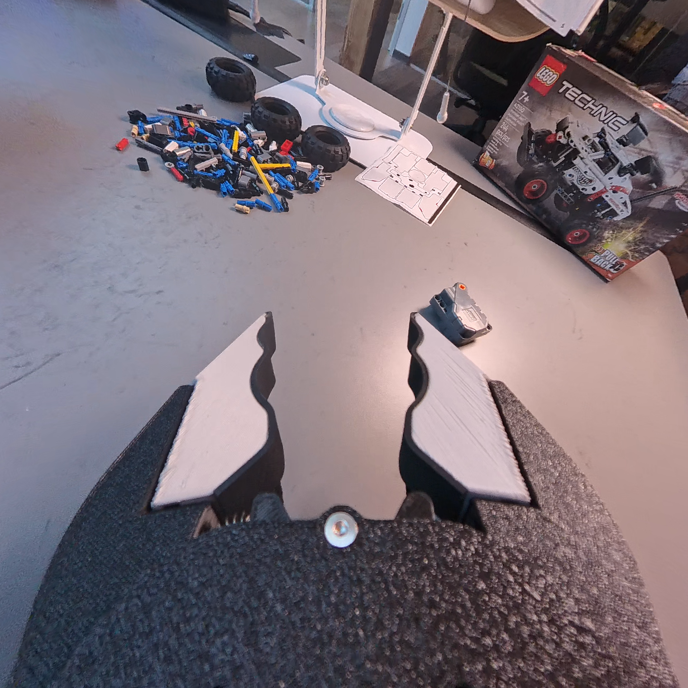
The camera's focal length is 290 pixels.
pixel (393,78) further than 600 centimeters from cam
True or false?
Answer: false
Which one is more in the foreground, pixel (34,242) or pixel (324,138)?
Answer: pixel (34,242)
Straight-line distance, pixel (282,58) to the white truck @ (595,167)? Measure in cm. Number only.
Answer: 48.4
